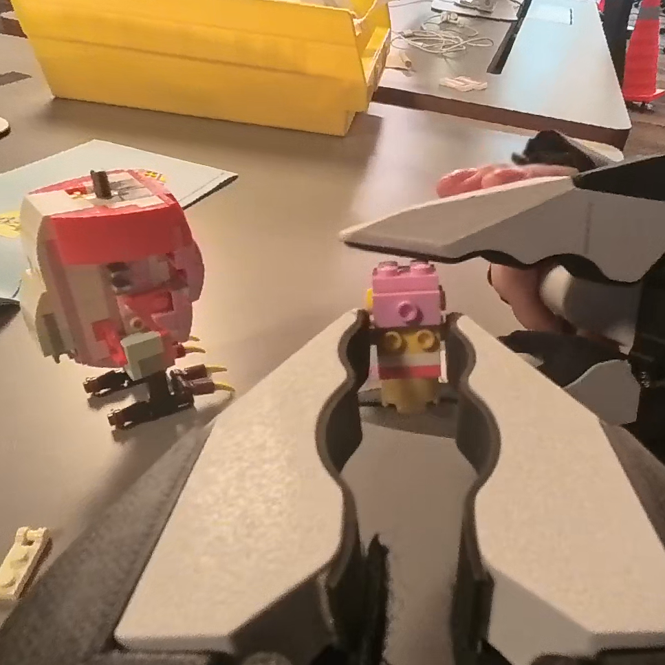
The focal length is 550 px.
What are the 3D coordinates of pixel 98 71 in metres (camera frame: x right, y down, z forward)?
(-0.191, -0.221, 0.532)

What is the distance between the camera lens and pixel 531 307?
219mm

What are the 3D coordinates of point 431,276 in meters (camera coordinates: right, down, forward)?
(0.025, -0.013, 0.131)

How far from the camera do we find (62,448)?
8.83 inches

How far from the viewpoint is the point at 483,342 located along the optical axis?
0.378 feet

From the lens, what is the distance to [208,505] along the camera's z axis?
0.268ft

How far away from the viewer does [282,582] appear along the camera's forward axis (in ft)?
0.23

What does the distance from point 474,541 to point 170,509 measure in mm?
43

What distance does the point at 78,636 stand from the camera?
66 mm

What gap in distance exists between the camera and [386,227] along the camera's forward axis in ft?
0.46

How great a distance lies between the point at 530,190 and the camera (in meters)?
0.14

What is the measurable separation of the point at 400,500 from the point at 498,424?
121mm

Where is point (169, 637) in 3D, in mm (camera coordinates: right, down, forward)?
(-18, 35, 64)

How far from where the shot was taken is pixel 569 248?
149mm
